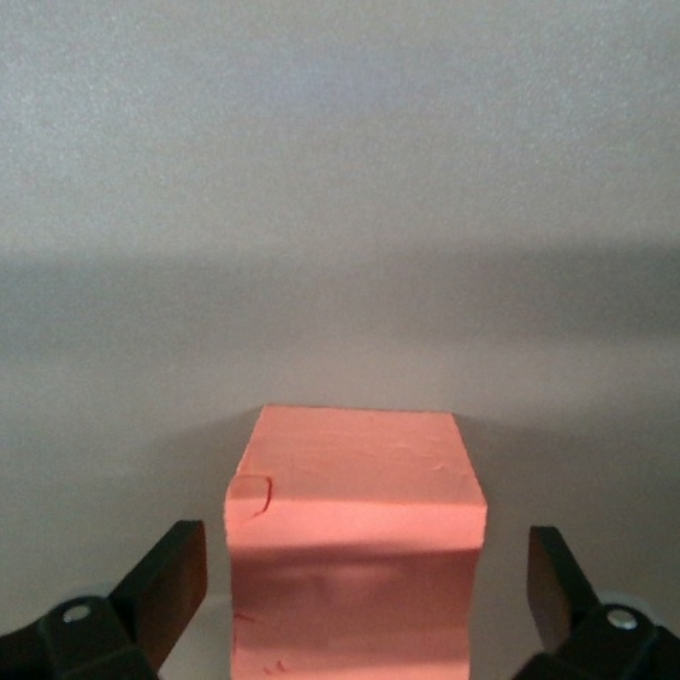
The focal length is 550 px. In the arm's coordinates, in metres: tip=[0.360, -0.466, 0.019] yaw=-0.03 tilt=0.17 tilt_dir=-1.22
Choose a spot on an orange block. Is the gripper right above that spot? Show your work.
Orange block: at (356, 531)
Where the gripper would land: (368, 553)
Offset right in the image ≈ -0.002 m
Offset up in the image ≈ 0.028 m
Image right, in the arm's axes = (cos(yaw), sin(yaw)) = (cos(-0.03), sin(-0.03)) = (1.000, -0.030)
Image up, in the arm's axes = (-sin(yaw), cos(yaw)) = (0.030, 1.000)
Move = offset right × image right + offset up × image up = -0.002 × (1.000, -0.030) + 0.028 × (0.030, 1.000) = (-0.001, 0.028) m
New position = tip + move = (0.360, -0.466) + (-0.001, 0.028) = (0.359, -0.438) m
Length of the move = √((-0.001)² + 0.028²) = 0.028 m
Lined up (within 0.02 m)? 0.028 ≥ 0.02, so no
